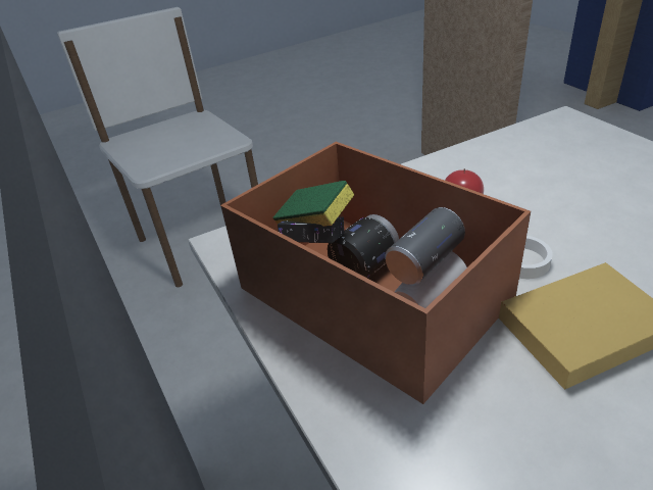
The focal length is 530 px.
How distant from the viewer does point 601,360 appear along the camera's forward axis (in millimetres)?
690

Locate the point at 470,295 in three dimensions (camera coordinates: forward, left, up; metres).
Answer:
(0.683, -0.189, -0.066)

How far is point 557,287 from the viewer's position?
2.624 feet

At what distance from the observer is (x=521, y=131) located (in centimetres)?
130.4

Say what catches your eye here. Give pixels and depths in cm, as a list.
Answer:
- sponge (316, 204): 80.0 cm
- box (312, 231): 80.4 cm
- can (424, 246): 74.0 cm
- jar (364, 245): 85.2 cm

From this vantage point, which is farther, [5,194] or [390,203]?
[390,203]

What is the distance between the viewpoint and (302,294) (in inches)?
30.79

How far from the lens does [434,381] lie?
2.295ft

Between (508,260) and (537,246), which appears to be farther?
(537,246)

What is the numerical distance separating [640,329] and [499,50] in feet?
5.056

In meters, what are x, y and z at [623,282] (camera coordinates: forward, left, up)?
(0.795, -0.462, -0.058)

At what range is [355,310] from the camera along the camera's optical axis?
2.304 feet

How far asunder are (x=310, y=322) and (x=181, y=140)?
4.500 ft

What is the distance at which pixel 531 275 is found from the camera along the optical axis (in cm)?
86.9

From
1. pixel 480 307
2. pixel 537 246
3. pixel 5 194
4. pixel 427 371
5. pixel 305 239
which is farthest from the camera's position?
pixel 537 246

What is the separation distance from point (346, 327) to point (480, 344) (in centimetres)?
20.5

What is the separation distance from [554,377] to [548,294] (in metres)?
0.135

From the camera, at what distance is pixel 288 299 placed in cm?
82.2
